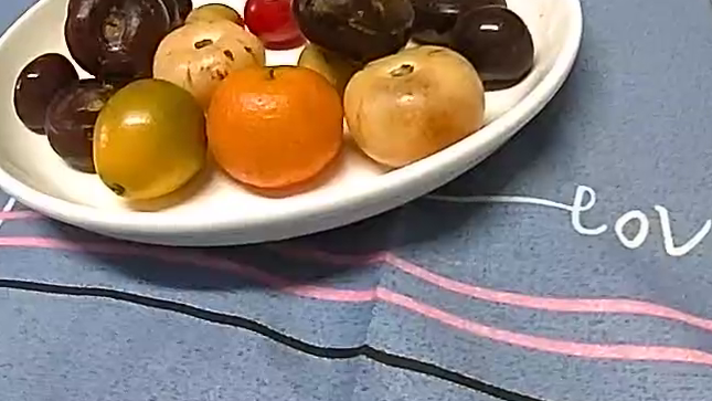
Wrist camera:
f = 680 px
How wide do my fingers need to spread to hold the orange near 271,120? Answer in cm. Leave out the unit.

4.3

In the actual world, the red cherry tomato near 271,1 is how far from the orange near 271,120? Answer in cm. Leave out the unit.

9.6

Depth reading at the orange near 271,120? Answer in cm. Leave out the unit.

20.5

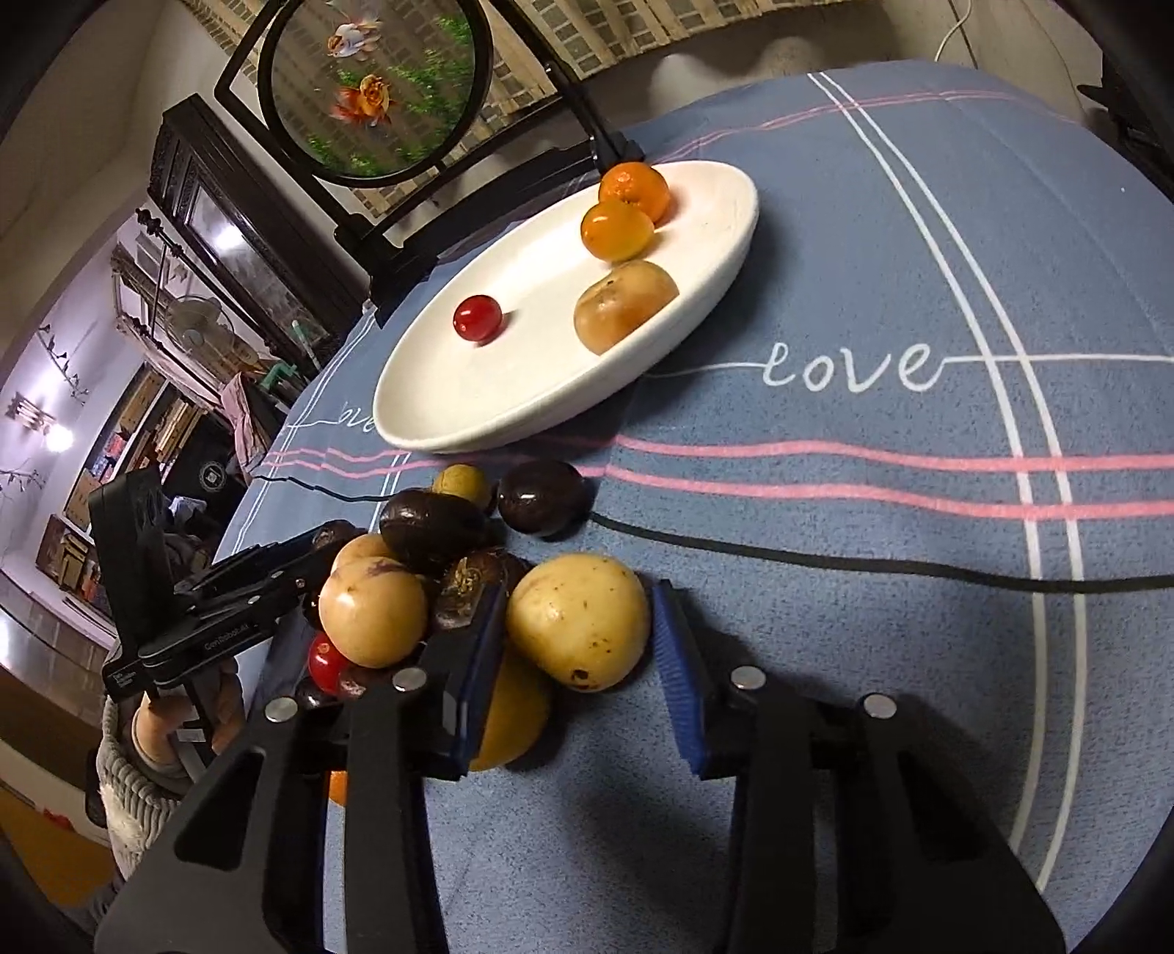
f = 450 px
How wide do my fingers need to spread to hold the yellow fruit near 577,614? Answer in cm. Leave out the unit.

3.7

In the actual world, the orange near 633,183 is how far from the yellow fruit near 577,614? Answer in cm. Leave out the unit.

24.9

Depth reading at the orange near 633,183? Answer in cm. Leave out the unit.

23.1

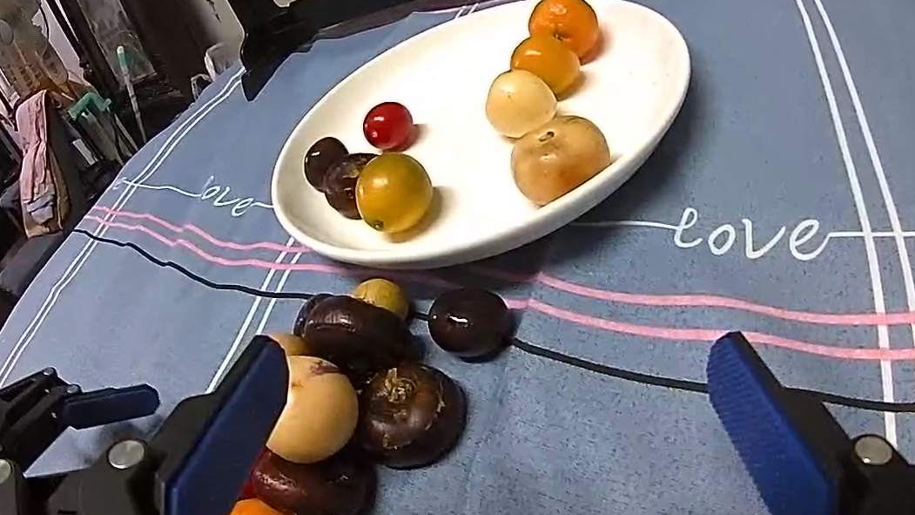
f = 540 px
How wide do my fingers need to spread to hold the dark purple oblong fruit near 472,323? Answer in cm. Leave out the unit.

3.3

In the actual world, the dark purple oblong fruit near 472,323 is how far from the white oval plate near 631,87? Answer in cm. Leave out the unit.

17.3

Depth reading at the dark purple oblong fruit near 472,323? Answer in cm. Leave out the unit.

20.0

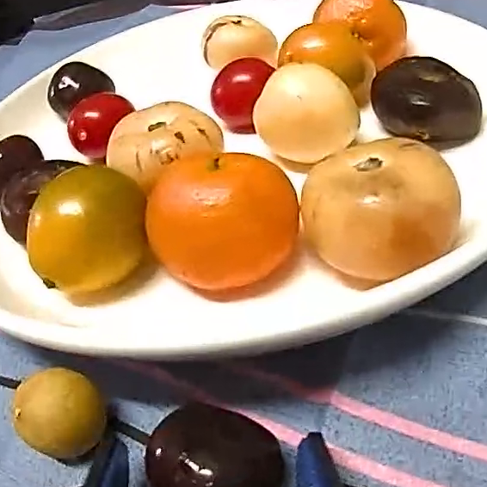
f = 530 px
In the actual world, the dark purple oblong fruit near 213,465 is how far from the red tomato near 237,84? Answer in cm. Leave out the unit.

15.9

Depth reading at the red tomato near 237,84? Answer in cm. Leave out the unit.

20.5

